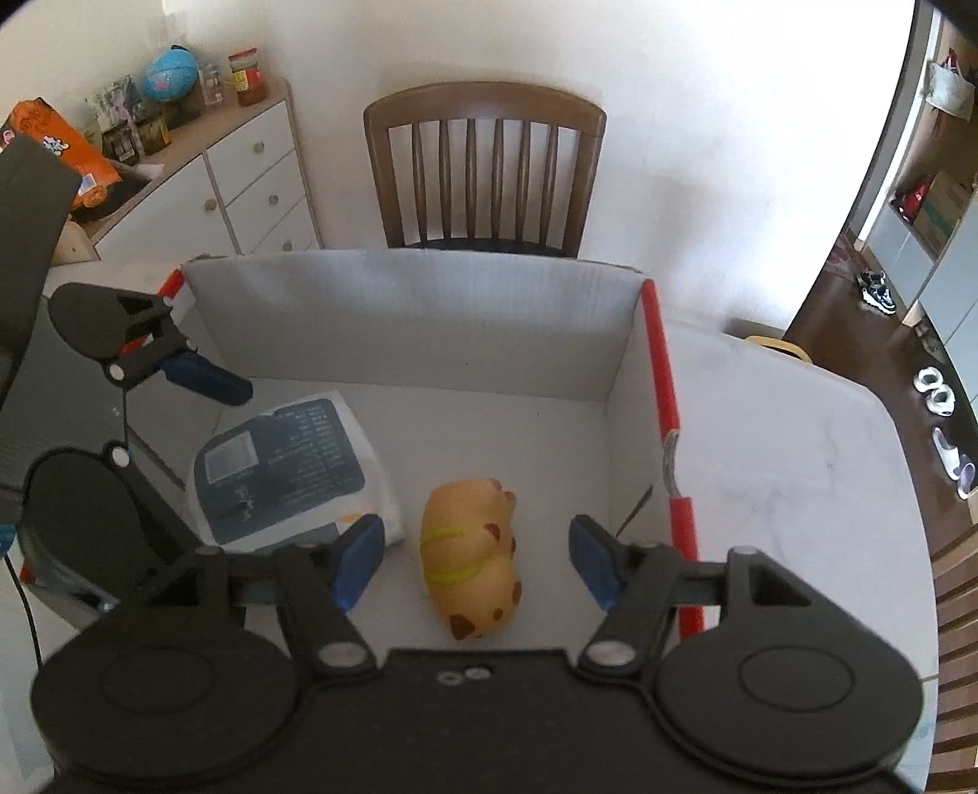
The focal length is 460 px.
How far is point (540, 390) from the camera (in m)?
0.295
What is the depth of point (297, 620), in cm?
6.3
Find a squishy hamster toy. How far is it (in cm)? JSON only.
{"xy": [474, 586], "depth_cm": 19.4}
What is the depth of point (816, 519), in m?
0.248
